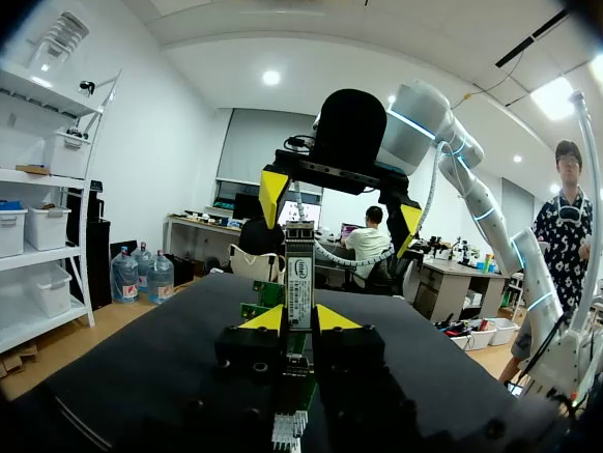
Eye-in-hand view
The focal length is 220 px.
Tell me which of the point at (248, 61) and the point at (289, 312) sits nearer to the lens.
point at (289, 312)
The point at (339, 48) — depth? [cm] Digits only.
141
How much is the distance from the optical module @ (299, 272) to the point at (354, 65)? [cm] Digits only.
223
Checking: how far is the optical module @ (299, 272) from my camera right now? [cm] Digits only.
12
